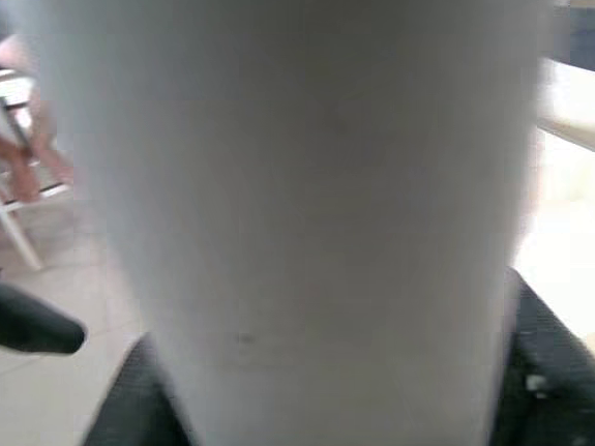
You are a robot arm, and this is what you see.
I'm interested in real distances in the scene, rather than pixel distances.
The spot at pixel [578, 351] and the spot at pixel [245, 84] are 6.1 cm apart.
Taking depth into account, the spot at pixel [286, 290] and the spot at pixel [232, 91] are 2.5 cm apart.
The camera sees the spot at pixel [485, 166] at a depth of 4.6 cm.
